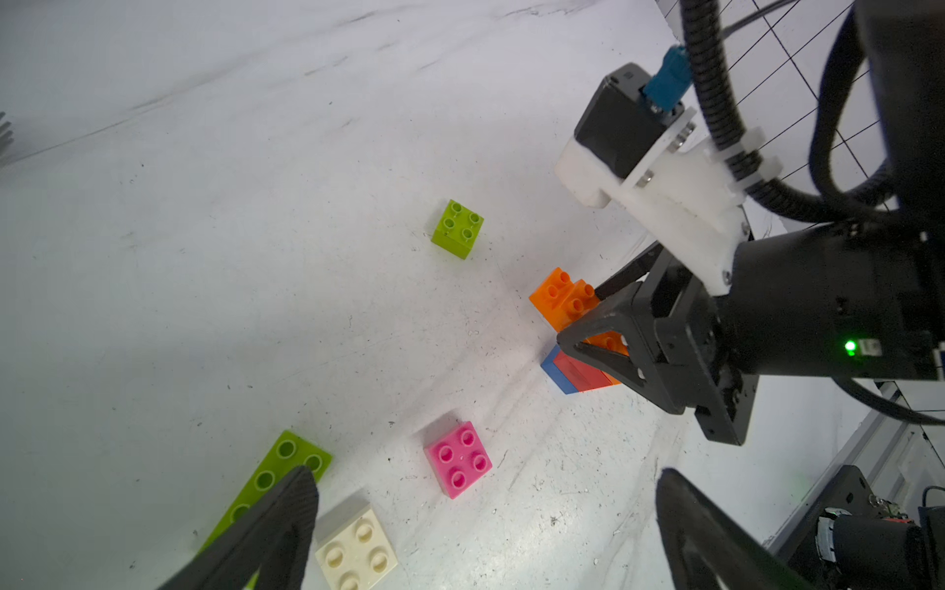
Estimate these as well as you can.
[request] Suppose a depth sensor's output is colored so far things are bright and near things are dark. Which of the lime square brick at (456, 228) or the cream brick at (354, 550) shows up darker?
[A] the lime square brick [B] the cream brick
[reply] B
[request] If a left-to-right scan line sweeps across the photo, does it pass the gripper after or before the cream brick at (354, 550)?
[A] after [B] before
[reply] A
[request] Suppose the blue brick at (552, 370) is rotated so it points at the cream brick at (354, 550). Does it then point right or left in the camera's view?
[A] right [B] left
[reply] B
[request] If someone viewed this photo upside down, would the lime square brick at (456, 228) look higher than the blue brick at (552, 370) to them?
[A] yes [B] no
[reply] B
